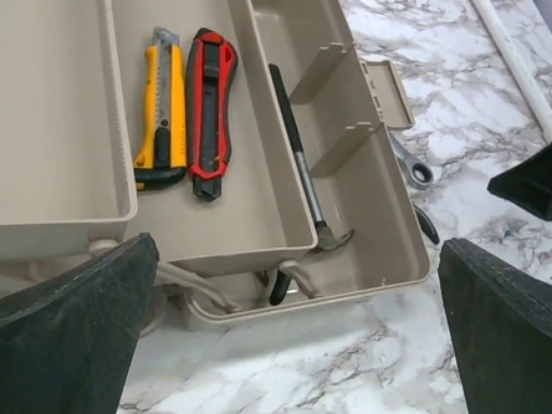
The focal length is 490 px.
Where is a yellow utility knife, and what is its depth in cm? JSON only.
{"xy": [158, 110], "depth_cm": 35.4}
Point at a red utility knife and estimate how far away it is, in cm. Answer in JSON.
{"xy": [209, 96], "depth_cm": 38.3}
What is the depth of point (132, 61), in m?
0.378
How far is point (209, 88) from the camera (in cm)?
38.5
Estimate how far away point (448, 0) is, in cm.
84.8
